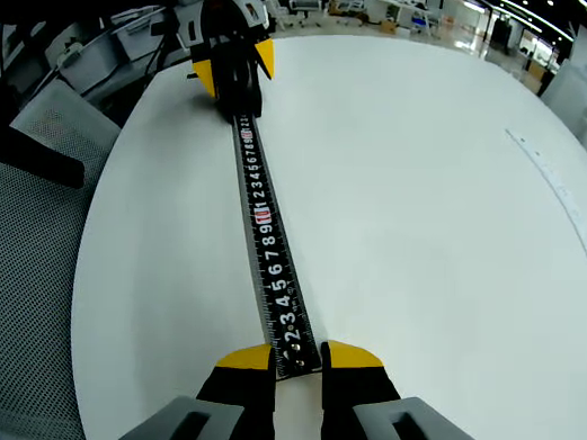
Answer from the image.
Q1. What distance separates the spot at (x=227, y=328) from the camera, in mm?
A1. That's 132mm.

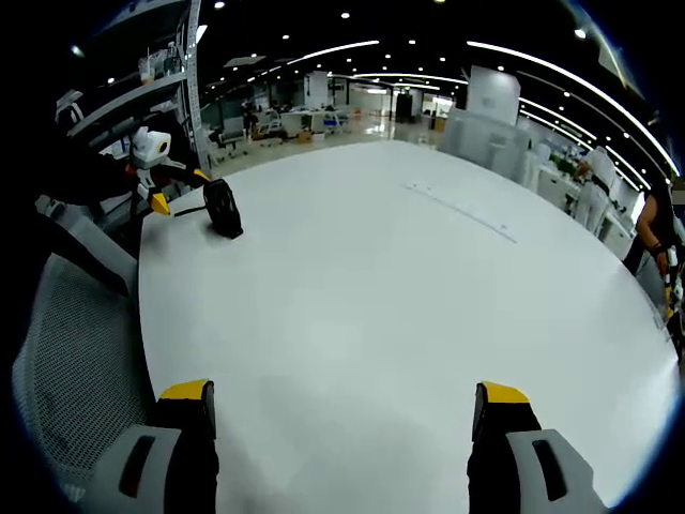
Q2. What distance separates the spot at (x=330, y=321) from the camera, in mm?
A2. That's 227mm.

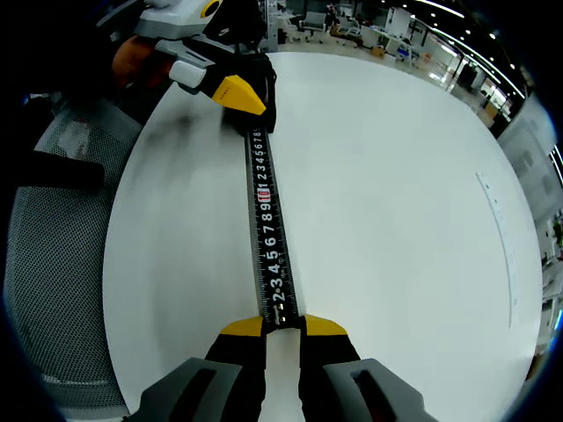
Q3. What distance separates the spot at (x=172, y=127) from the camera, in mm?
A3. That's 208mm.

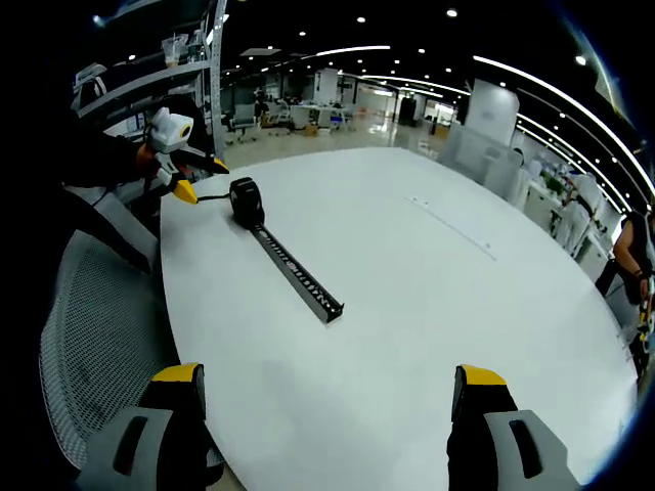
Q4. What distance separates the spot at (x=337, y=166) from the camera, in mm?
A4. That's 648mm.

